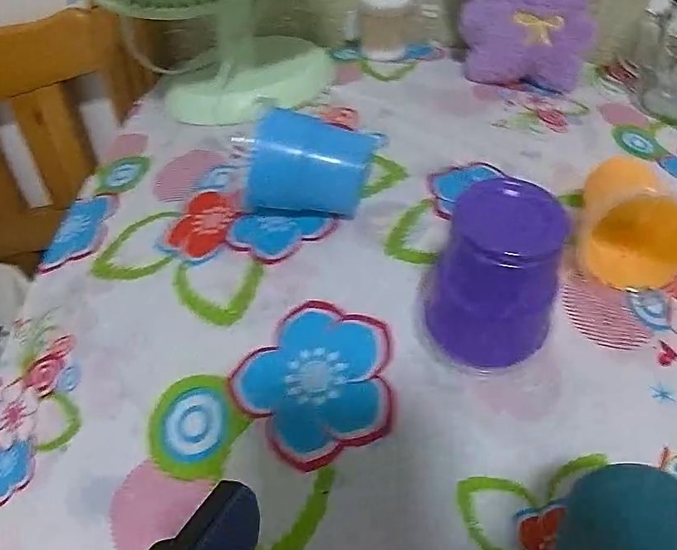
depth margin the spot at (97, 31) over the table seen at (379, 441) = 26.2 cm
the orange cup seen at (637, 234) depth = 29.0 cm
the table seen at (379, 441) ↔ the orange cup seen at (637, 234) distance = 21.3 cm
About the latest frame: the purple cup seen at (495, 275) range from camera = 20.6 cm
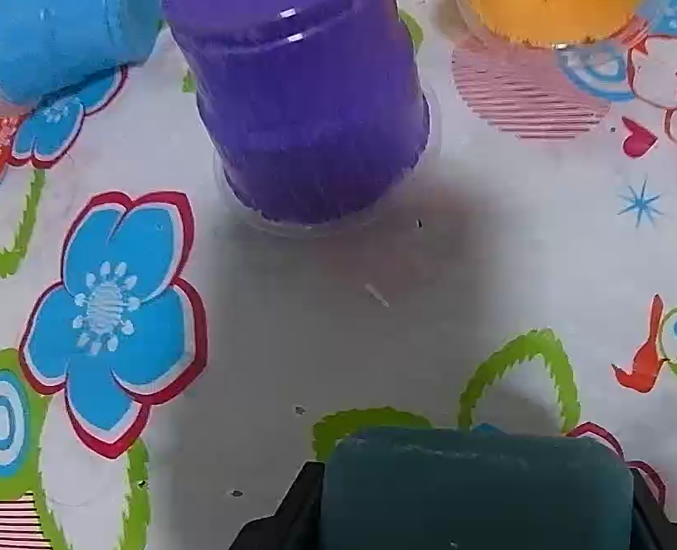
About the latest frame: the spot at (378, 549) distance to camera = 7.8 cm
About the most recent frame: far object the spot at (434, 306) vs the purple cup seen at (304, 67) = the spot at (434, 306)
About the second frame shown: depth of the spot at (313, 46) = 10.1 cm
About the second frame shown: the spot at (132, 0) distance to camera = 19.0 cm
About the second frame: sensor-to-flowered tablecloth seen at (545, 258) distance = 14.4 cm
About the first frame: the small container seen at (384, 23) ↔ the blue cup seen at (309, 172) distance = 27.7 cm
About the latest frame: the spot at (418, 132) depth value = 15.2 cm
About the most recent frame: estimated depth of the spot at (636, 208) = 14.5 cm
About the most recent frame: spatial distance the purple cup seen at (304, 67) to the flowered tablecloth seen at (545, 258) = 9.0 cm
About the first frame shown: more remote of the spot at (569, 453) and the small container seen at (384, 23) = the small container seen at (384, 23)
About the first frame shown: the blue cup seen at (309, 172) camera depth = 30.8 cm
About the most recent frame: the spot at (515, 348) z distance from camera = 13.6 cm
